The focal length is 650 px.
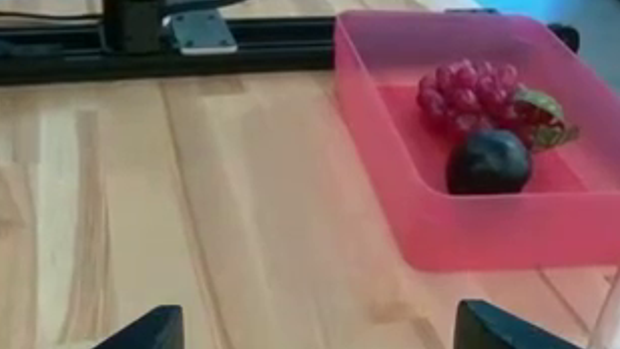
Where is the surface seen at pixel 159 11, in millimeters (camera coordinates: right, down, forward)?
(-127, -136, 555)

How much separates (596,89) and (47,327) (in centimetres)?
42.9

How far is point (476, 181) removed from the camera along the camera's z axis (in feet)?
1.457

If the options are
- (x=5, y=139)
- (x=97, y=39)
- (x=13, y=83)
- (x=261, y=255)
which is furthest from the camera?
(x=97, y=39)

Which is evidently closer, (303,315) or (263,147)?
(303,315)

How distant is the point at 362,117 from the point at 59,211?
0.227 m

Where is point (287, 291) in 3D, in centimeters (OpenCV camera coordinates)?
(-1.4, 7.1, 38.8)

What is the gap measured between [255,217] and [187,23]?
250mm

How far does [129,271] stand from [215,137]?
0.520ft

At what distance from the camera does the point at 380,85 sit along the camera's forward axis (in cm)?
60.7

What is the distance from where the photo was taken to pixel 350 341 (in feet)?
1.190

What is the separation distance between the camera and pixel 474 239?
1.311ft

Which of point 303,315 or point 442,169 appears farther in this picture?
point 442,169

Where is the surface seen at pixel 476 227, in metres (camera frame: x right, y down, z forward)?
(0.098, 0.032, 0.392)

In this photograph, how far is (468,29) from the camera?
59.7 cm

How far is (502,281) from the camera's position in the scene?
0.419m

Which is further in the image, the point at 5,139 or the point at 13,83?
the point at 13,83

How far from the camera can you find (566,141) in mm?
508

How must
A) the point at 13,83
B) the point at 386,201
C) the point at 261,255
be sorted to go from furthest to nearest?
the point at 13,83 → the point at 386,201 → the point at 261,255

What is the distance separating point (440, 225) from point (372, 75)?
251 millimetres

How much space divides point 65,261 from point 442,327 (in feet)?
0.746

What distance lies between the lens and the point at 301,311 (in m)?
0.376

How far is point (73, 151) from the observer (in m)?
0.475
